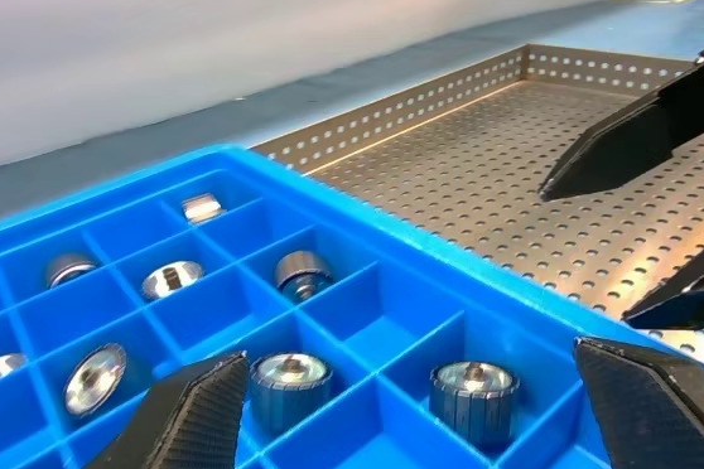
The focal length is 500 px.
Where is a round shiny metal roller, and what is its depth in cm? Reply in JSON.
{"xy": [473, 393], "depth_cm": 18.2}
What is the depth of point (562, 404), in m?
0.169
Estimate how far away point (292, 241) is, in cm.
27.4
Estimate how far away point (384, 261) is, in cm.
24.1
